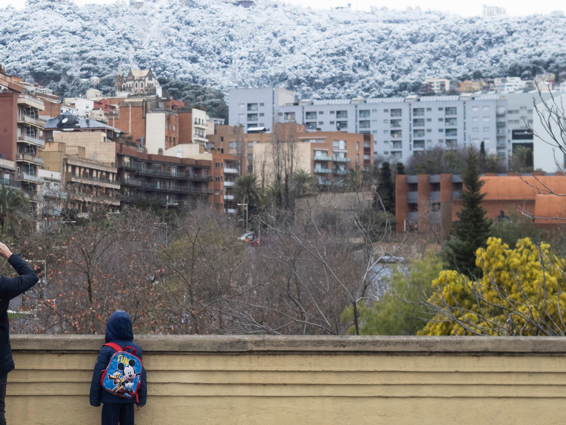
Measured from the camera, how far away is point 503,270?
28782mm

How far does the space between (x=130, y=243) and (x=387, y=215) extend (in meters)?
18.0

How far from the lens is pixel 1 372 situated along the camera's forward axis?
7.46 meters

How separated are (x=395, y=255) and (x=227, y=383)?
32197 millimetres

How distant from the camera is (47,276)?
3374 centimetres

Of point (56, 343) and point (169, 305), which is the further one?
point (169, 305)

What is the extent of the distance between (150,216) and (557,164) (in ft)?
172

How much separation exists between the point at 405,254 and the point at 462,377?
64977mm

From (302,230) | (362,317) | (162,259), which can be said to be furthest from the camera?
(302,230)

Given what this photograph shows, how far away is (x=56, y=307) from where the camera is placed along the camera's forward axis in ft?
96.3

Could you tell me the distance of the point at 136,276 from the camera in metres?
33.8

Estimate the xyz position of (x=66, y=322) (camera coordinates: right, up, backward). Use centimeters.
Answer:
(-601, -305, -2844)

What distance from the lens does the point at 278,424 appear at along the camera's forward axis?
801 centimetres

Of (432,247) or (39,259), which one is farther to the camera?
(432,247)

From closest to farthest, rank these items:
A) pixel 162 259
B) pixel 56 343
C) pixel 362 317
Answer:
1. pixel 56 343
2. pixel 362 317
3. pixel 162 259

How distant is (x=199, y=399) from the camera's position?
7987mm

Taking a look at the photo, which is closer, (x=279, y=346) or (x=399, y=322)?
(x=279, y=346)

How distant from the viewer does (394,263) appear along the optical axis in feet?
150

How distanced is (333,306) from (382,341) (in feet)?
83.6

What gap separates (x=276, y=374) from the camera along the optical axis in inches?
315

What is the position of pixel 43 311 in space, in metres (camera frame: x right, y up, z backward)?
(-6.81, -2.80, -29.06)

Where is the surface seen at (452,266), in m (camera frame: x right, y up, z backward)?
(9.08, -2.91, -56.36)

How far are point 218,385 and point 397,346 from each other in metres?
1.40
